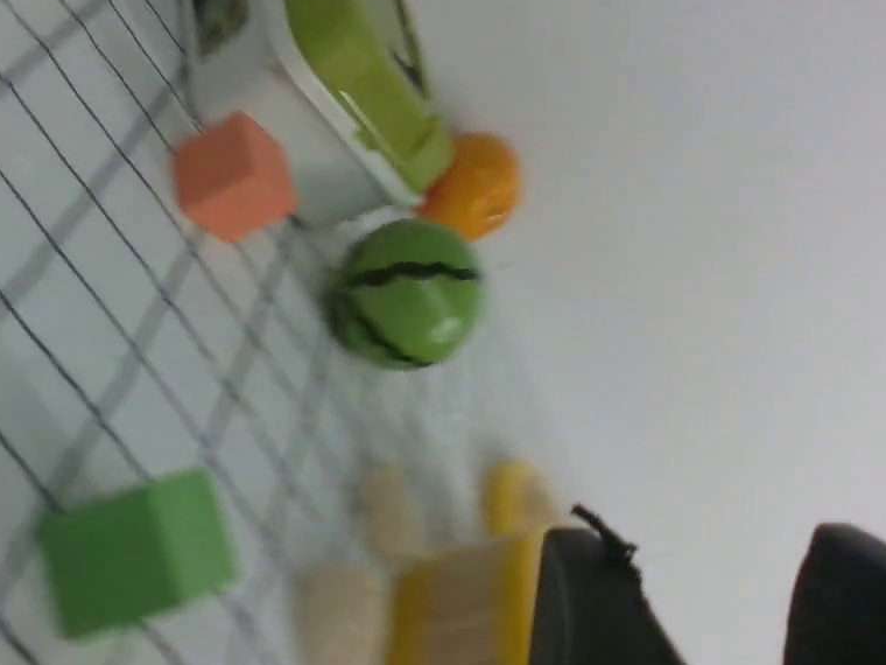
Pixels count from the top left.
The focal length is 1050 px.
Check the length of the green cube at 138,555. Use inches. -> 1.9 in.
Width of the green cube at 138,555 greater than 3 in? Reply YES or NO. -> NO.
